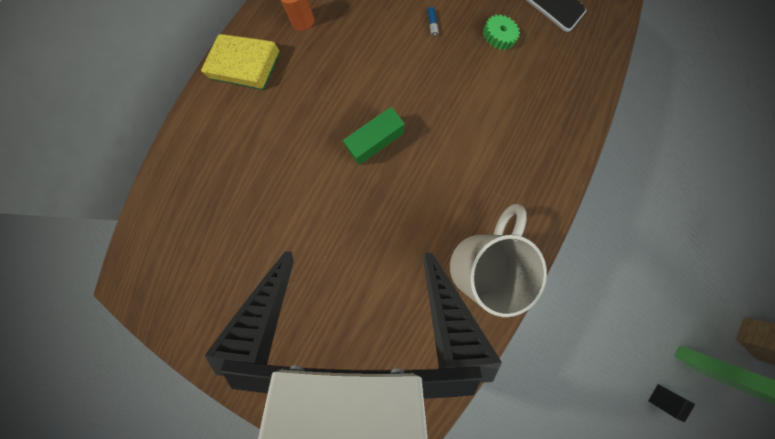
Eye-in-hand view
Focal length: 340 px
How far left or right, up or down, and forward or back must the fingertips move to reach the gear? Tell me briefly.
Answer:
17.4cm right, 11.7cm up and 31.9cm forward to reach the gear.
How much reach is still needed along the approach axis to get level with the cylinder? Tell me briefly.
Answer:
The cylinder is 31.7cm ahead.
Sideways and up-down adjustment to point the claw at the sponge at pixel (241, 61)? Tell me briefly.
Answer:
16.5cm left and 8.4cm up, then it's aligned.
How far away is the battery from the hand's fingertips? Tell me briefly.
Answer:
About 37.0cm.
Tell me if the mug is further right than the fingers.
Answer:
yes
